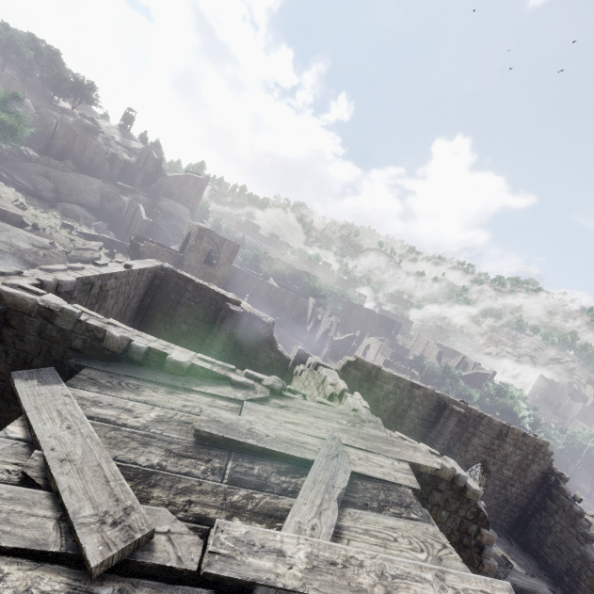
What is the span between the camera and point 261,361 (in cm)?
1729

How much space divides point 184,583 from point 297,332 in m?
54.9

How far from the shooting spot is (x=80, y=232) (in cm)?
4203

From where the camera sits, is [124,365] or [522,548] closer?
[124,365]

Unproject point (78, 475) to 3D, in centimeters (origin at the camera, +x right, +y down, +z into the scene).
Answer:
(-293, 240, 403)

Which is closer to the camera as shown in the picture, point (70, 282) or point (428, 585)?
point (428, 585)

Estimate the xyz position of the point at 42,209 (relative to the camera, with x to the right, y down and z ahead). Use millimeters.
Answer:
(-38322, -13173, 45163)

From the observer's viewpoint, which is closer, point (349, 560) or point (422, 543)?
point (349, 560)

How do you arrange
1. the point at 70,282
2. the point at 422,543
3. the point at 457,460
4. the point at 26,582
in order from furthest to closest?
the point at 457,460, the point at 70,282, the point at 422,543, the point at 26,582

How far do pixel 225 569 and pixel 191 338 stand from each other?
13.9 meters

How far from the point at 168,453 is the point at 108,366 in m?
2.83

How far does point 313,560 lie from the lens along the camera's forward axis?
12.9 ft

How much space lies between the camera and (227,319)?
1611 centimetres

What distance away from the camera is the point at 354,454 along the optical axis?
6.16 meters

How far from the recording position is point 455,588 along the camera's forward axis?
13.8ft

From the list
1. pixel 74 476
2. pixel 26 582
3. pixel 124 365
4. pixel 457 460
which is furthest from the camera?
pixel 457 460

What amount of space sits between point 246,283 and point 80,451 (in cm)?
5065

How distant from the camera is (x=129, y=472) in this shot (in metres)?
4.55

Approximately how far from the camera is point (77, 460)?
13.9ft

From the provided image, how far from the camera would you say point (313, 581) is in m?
3.70

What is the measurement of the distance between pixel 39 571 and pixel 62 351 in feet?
15.2

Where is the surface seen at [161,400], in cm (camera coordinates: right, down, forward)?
(-279, 213, 618)

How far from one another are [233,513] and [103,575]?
1.63m
